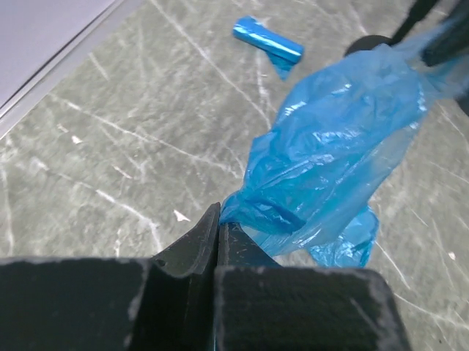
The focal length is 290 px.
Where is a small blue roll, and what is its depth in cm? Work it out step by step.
Location: (283, 51)
Opposite edges: (238, 20), (294, 63)
Size in pixels = sqrt((294 - 238)**2 + (63 - 20)**2) = 71 px
Real size ~ 11.7 cm
Distance = focal length * real size / size in pixels = 290 * 11.7 / 71 = 47.8 cm
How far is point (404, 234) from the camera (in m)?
0.406
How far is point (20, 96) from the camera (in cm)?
44.1
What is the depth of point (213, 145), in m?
0.430
